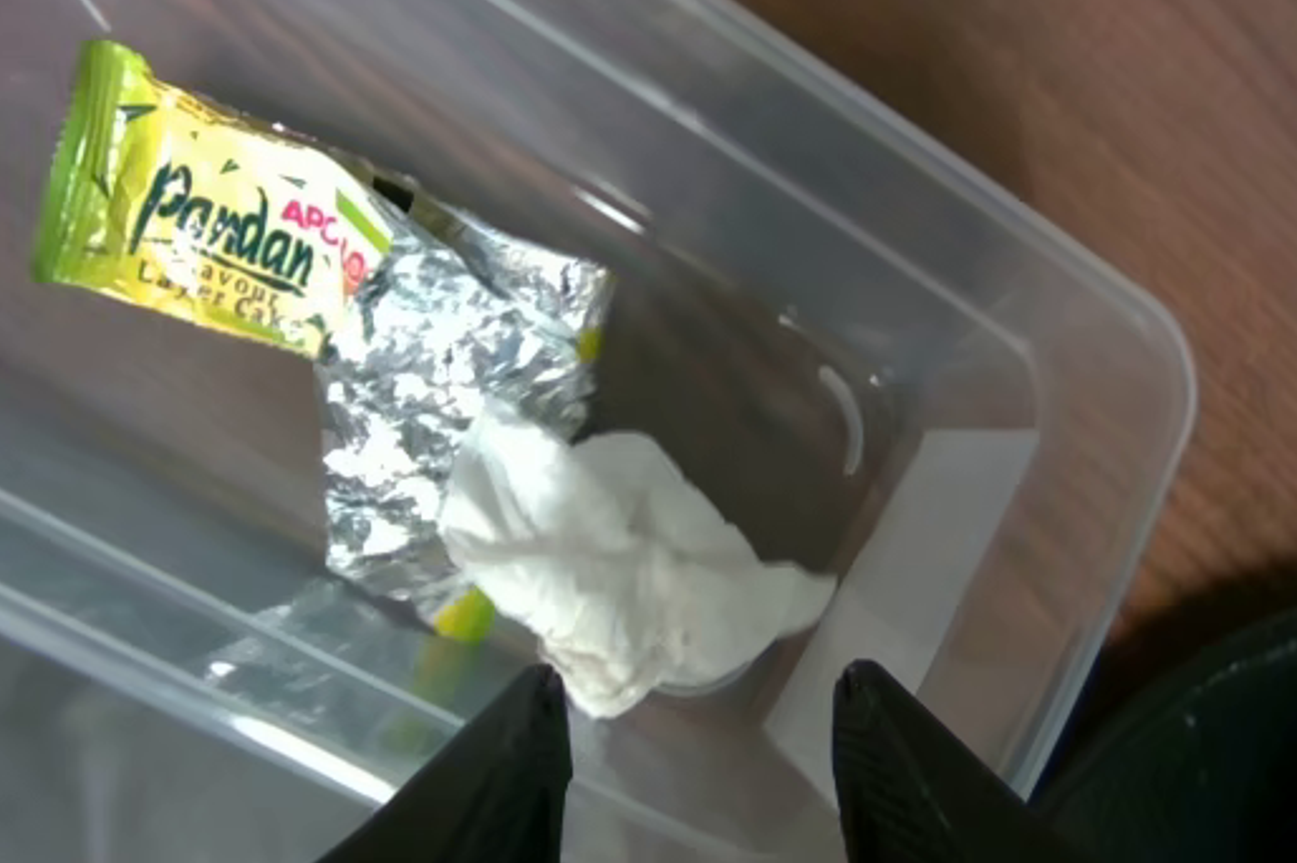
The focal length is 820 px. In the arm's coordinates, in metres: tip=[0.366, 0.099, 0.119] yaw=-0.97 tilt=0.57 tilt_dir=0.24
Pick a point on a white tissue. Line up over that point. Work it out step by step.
White tissue: pixel (692, 599)
Spot straight below the gripper: (594, 574)
Error right in the picture ≈ 0.019 m
Error up in the picture ≈ -0.002 m
Picture right, in the arm's axes = (cos(yaw), sin(yaw)) = (cos(-0.97), sin(-0.97)) = (0.565, -0.825)
Picture up, in the arm's axes = (-sin(yaw), cos(yaw)) = (0.825, 0.565)
Move = error right · picture right + error up · picture up = 0.019 · (0.565, -0.825) + (-0.002) · (0.825, 0.565) = (0.009, -0.017) m
Goal = tip + move = (0.366, 0.099) + (0.009, -0.017) = (0.375, 0.082) m
Length of the move = √(0.009² + (-0.017)²) = 0.019 m
Lined up before moving (within 0.02 m)? 0.019 < 0.02, so yes
